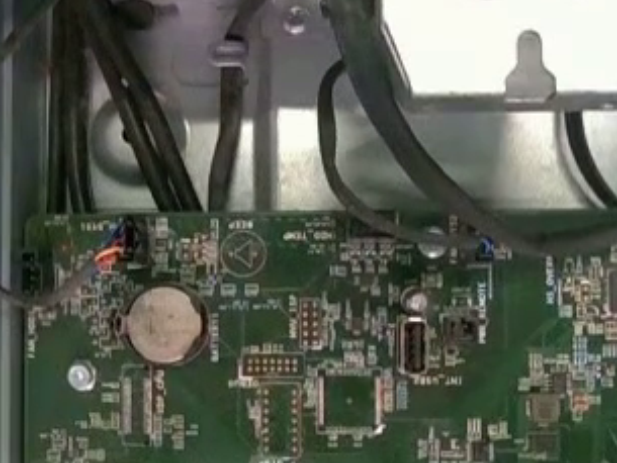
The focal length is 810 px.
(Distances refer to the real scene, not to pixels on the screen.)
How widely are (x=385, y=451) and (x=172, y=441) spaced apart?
57 millimetres

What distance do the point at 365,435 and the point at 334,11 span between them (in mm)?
112

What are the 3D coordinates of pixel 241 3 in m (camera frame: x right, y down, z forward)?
(-0.019, -0.065, 0.234)

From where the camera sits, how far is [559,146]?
227 millimetres

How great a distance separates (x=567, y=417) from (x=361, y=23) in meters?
0.120

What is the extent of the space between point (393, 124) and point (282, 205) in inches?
3.22

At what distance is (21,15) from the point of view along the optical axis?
0.220 metres

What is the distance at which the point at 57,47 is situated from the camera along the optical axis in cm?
23.6

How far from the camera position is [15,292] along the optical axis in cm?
21.0

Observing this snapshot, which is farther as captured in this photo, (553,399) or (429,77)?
(553,399)

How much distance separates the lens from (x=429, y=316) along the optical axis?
0.211 metres

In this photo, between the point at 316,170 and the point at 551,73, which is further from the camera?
the point at 316,170

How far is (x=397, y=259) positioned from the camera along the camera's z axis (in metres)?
0.213

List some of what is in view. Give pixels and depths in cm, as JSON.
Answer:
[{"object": "green motherboard", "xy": [476, 459], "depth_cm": 20.6}]

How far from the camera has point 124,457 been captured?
8.35 inches

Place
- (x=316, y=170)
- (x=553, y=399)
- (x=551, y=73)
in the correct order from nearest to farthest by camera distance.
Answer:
(x=551, y=73), (x=553, y=399), (x=316, y=170)

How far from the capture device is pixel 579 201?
0.224m

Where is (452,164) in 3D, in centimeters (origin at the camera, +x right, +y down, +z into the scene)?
(4.0, -1.9, 22.8)
